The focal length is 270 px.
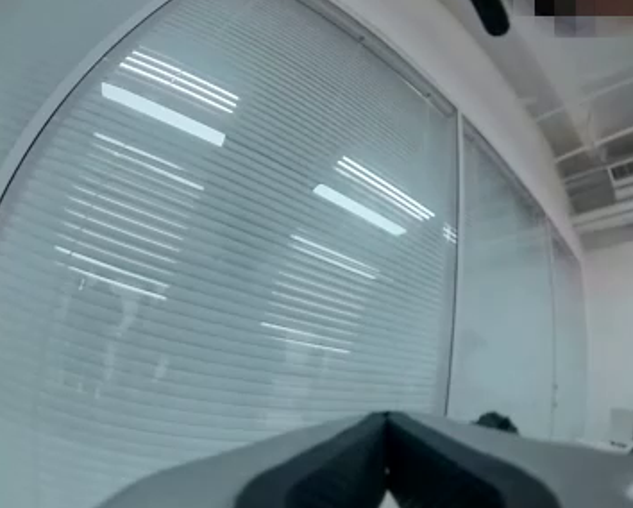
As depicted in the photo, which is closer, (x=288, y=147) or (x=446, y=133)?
(x=288, y=147)

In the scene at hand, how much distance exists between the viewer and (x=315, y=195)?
799 mm

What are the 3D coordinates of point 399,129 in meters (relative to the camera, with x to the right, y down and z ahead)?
(0.337, -0.539, 1.073)

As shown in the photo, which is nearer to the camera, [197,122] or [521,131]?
[197,122]

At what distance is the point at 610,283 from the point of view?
1.96 meters

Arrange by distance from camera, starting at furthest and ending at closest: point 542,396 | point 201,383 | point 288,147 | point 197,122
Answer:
point 542,396 > point 288,147 > point 197,122 > point 201,383

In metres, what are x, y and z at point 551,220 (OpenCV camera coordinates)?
(2.044, -0.352, 1.841)

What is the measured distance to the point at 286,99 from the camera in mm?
843

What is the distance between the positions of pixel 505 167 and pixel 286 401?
1.90m

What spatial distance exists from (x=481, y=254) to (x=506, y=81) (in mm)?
2287

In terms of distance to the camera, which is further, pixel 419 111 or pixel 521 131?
pixel 521 131

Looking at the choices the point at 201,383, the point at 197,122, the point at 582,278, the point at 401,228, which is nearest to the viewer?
the point at 201,383

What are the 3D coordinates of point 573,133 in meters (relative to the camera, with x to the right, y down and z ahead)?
(2.772, -1.476, 2.101)

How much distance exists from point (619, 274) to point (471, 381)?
9.818 ft

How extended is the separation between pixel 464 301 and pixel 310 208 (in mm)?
724

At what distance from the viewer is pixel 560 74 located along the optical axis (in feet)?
5.56

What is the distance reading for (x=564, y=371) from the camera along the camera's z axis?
1435 millimetres

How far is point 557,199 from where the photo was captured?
6.975 ft

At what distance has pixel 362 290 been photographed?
787mm

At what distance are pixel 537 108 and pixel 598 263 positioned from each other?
1975mm

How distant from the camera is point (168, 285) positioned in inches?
22.76

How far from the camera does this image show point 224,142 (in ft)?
2.35

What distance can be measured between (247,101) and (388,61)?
2.801 feet
